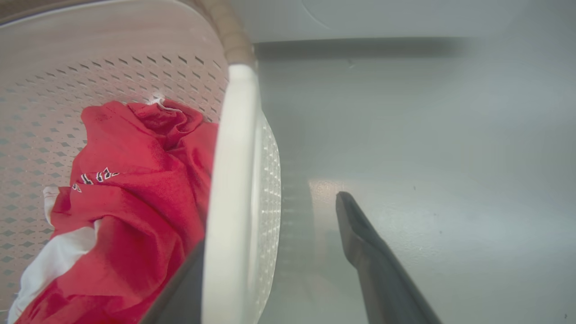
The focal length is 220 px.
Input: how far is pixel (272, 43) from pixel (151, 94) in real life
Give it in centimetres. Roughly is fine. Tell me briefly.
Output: They're about 11 cm apart.
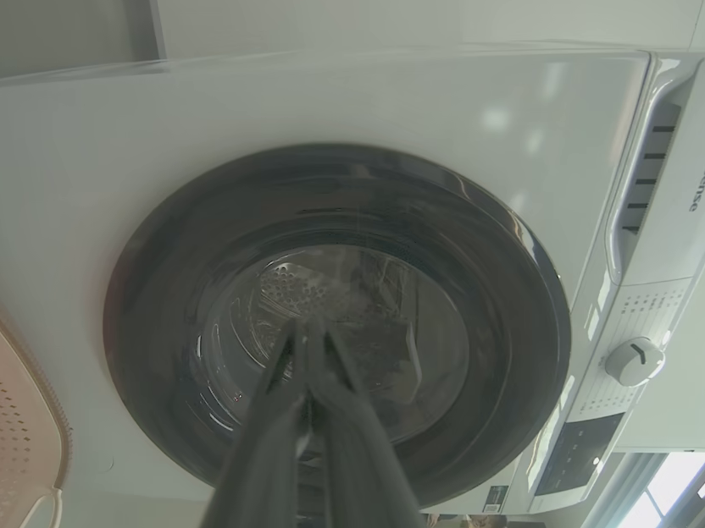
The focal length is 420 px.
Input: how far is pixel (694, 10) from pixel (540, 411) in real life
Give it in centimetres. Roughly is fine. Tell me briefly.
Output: They're about 95 cm apart.
